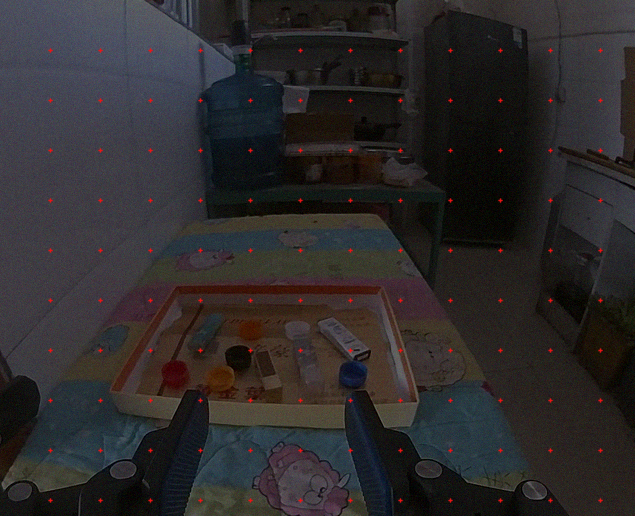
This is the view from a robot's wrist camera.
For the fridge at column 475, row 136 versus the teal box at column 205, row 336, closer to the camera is the teal box.
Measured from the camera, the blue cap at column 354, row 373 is 38.3 centimeters away.
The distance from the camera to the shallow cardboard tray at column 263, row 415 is 30.4 centimeters.
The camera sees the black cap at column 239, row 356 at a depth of 39.7 centimeters.
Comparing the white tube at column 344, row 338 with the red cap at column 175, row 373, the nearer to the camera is the red cap.
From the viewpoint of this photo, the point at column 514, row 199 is 214.4 centimeters away.
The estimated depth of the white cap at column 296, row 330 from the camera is 44.0 centimeters.
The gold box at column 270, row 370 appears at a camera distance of 36.1 centimeters.
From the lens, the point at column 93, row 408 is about 31.3 centimeters away.
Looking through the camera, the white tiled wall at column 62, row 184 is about 38.8 centimeters away.
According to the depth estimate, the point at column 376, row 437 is 8.9 centimeters from the camera.
